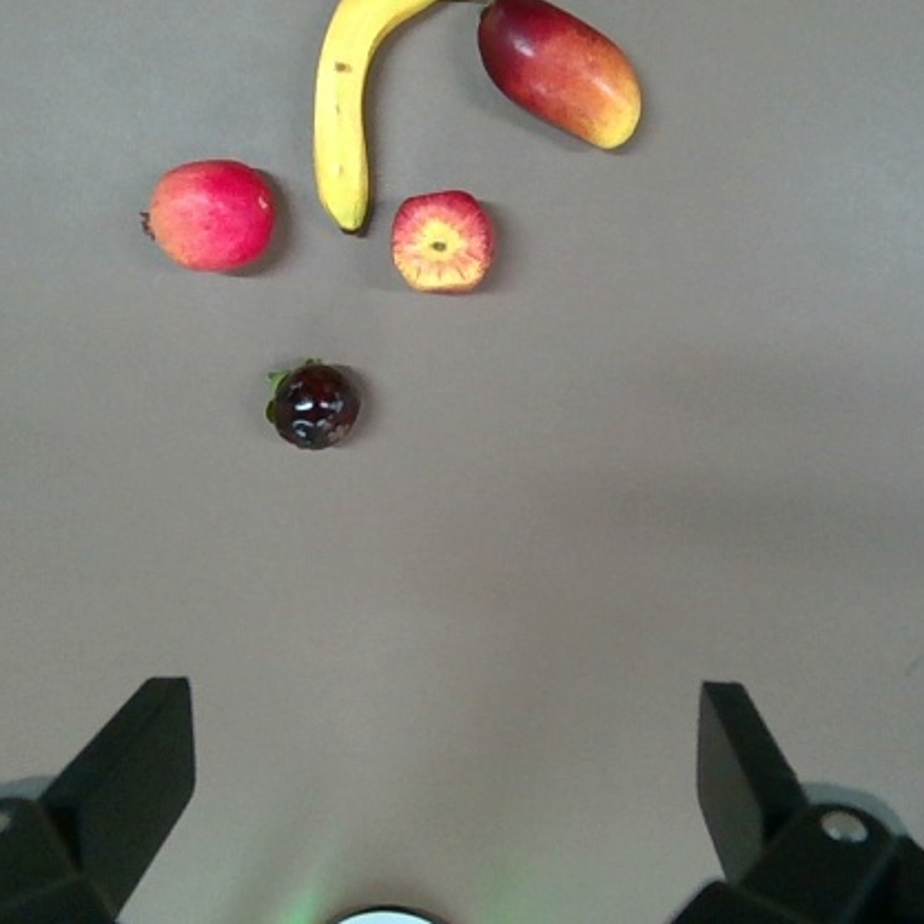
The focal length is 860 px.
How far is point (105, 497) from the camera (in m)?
0.653
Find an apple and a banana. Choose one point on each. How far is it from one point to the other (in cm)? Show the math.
Apple: pixel (442, 238), depth ≈ 55.0 cm
Banana: pixel (353, 83), depth ≈ 55.9 cm
Gap across the image ≈ 11.9 cm
Depth gap = 55.9 − 55.0 = 0.9 cm
Total distance = √(gap across the image² + depth gap²) = √(11.9² + 0.9²) = 11.9 cm
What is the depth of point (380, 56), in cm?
59.0
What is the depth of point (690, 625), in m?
0.662
